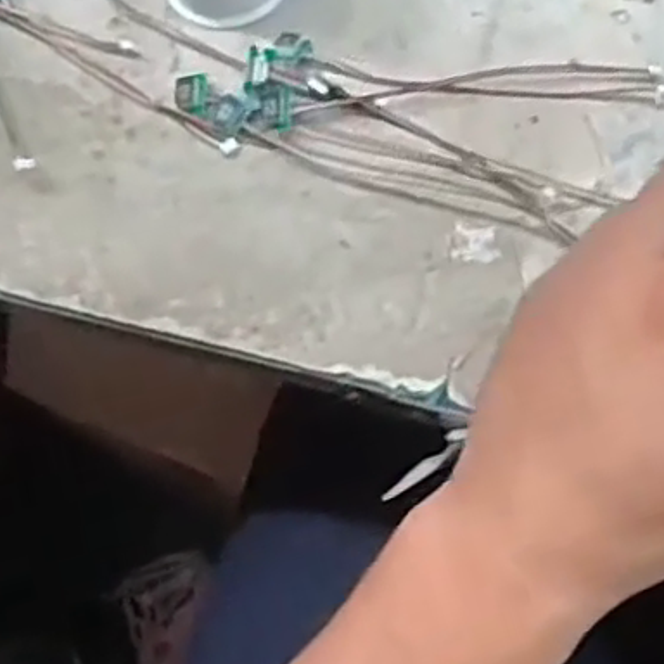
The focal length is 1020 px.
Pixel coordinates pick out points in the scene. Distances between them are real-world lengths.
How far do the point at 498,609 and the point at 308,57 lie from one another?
24.6cm

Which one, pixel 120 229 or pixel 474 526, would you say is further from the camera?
pixel 120 229

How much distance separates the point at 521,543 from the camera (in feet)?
0.91

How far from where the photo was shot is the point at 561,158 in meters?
0.40

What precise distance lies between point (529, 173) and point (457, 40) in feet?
0.24

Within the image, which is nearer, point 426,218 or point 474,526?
point 474,526

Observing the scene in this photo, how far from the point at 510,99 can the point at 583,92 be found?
0.03 meters

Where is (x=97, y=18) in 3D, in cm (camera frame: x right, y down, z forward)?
(-10.1, -13.7, 45.3)

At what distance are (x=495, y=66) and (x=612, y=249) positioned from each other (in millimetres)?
160

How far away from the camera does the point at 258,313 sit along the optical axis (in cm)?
39.1

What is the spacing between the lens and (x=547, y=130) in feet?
1.33

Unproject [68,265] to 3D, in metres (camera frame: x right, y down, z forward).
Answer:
(-0.101, -0.026, 0.408)

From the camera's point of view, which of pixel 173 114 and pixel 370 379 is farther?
pixel 173 114

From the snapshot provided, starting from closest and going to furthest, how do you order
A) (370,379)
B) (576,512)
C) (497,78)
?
(576,512), (370,379), (497,78)

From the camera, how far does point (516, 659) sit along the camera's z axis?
0.28 metres

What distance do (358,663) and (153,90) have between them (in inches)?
10.11

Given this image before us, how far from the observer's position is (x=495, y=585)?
0.28 m

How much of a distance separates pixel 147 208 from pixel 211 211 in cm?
2.5

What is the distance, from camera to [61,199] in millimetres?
422

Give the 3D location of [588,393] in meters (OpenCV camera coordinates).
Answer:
(0.070, 0.017, 0.275)

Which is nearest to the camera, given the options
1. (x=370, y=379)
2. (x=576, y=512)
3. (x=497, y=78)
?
(x=576, y=512)

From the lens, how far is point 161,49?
1.452 feet

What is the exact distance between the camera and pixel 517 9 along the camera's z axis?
0.43m
